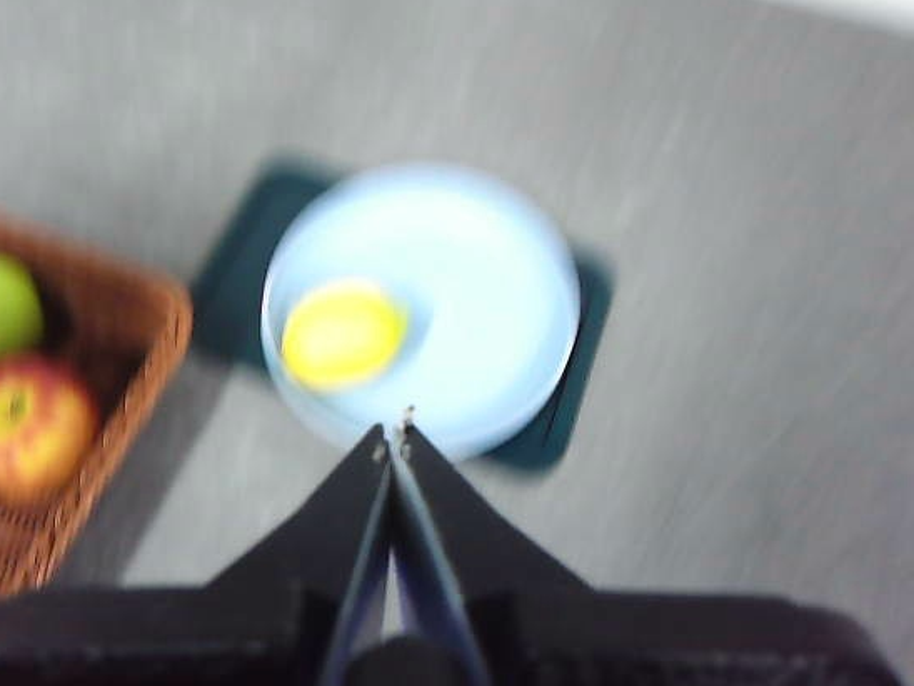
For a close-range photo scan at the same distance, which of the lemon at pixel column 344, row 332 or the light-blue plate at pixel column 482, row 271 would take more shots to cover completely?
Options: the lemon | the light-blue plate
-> the light-blue plate
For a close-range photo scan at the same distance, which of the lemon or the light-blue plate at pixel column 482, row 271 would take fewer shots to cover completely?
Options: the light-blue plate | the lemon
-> the lemon
